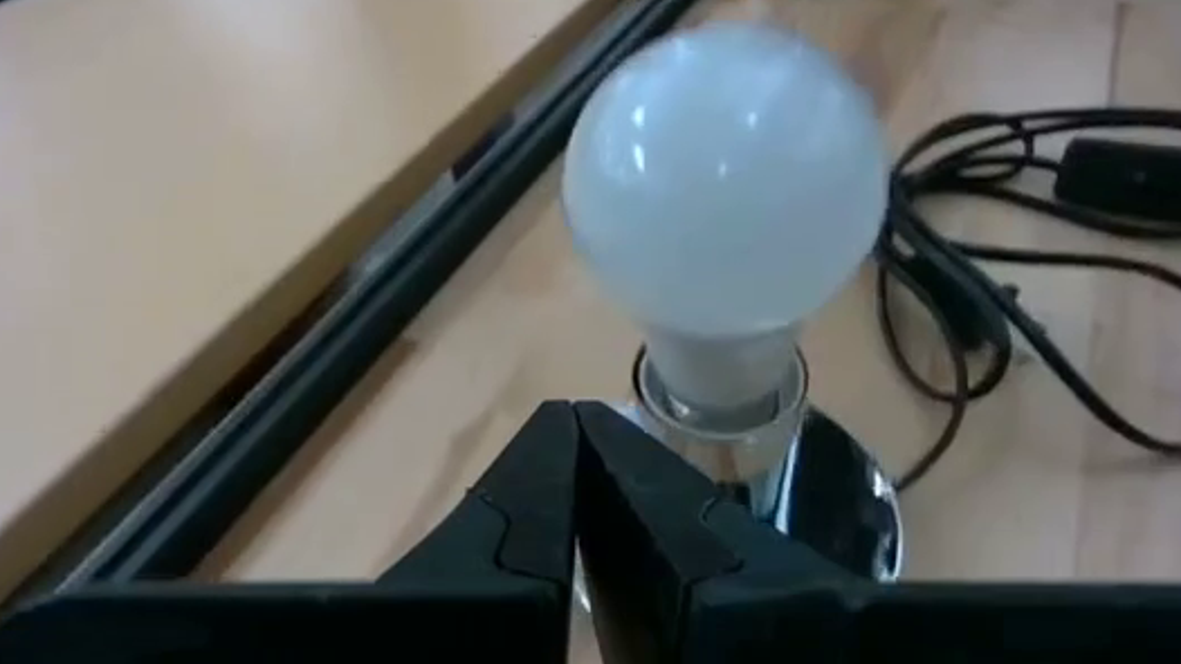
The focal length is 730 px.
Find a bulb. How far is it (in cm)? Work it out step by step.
Position in the image: (728, 160)
Opposite edges: (634, 315), (816, 47)
Size in the image = sqrt((816 - 634)**2 + (315 - 47)**2) = 324 px
Actual size ~ 5.5 cm
Distance = focal length * actual size / size in the image = 730 * 5.5 / 324 = 12.4 cm
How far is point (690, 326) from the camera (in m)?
0.13
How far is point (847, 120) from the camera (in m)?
0.12
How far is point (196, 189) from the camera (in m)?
0.43
